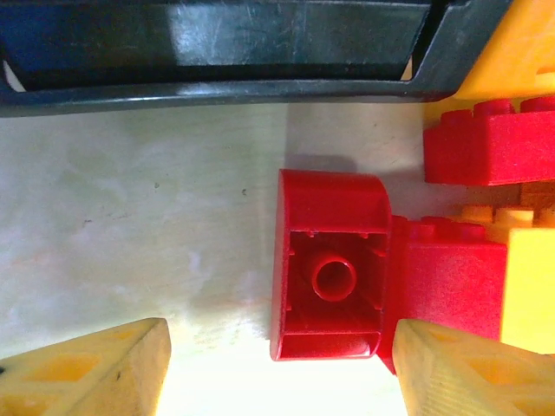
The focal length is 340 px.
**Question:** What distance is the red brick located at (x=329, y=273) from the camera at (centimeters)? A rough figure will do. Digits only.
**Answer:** 10

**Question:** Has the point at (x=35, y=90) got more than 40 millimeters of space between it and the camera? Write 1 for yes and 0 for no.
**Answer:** 1

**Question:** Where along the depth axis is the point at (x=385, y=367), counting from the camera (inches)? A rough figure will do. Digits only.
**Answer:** 5

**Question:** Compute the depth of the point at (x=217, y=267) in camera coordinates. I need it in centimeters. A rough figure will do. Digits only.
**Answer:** 12

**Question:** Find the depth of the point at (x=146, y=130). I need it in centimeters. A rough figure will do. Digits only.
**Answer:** 11

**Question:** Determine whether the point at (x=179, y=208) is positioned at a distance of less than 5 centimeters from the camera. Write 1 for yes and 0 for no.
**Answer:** 0

